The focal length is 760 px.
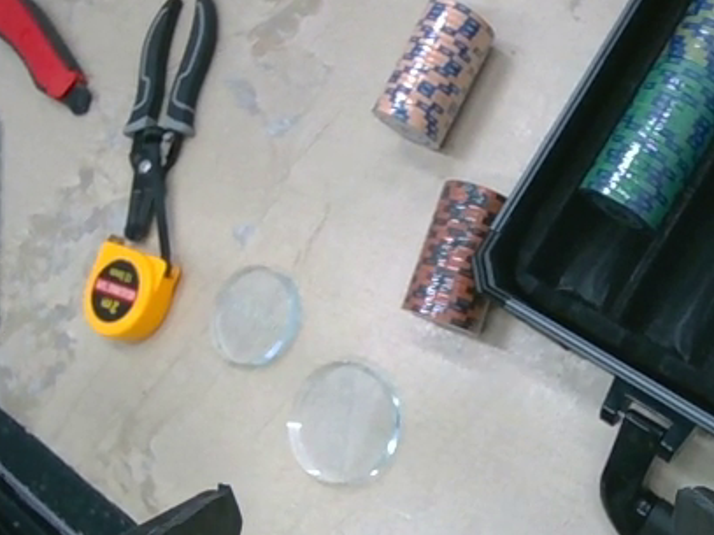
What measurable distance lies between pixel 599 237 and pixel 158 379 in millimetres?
283

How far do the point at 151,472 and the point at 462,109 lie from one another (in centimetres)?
27.9

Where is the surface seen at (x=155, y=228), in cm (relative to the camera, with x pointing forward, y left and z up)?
(51.9, 12.8, 2.4)

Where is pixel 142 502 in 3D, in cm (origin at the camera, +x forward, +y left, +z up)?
(46.5, 12.5, -13.9)

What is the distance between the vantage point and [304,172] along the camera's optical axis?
0.466 metres

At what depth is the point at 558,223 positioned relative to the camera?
336 mm

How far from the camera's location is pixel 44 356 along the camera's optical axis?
1.782 feet

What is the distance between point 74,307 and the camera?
1.773ft

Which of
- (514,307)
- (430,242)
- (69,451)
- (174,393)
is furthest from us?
(69,451)

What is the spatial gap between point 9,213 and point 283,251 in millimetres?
260

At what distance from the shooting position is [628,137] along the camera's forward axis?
1.036ft

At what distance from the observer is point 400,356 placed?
39.8 centimetres

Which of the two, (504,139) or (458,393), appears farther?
(504,139)

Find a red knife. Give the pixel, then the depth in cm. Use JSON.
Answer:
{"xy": [35, 41], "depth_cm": 61.0}

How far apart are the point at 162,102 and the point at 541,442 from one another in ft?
1.158

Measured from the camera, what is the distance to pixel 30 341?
1.824 ft

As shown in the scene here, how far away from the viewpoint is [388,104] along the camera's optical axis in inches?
15.58

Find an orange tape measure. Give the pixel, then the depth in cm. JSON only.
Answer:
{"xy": [128, 286], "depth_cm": 48.8}

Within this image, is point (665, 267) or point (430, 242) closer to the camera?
point (665, 267)
